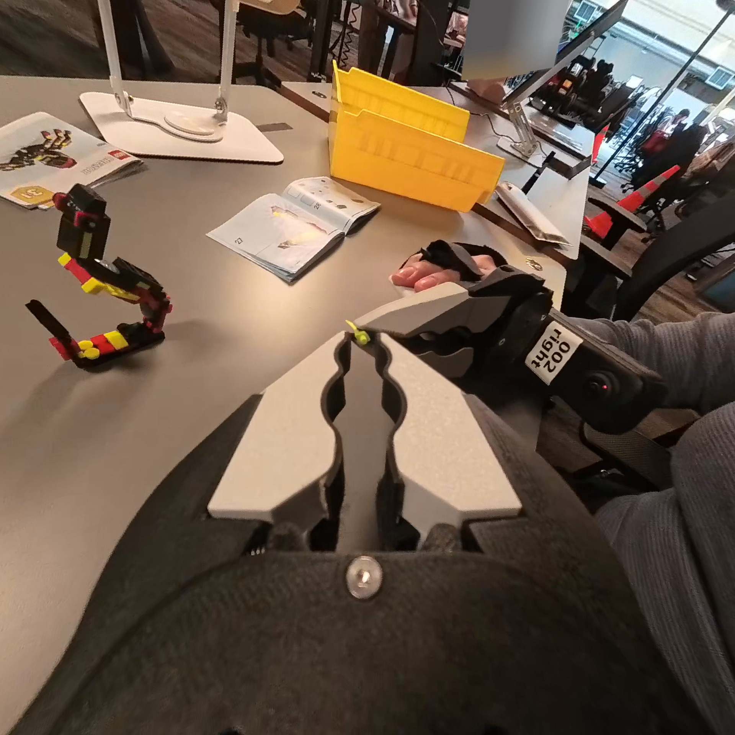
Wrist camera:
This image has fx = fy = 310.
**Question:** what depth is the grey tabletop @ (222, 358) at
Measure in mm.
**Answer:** About 245 mm.

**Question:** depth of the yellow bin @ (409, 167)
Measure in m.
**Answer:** It's about 0.503 m away.

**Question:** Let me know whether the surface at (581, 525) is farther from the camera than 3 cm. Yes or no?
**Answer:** Yes

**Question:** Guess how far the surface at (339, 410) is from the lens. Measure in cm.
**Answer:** The depth is 10.7 cm.

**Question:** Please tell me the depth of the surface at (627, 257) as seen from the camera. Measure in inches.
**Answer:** Around 119.7 in.

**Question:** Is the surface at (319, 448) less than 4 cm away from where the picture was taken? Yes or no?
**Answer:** No

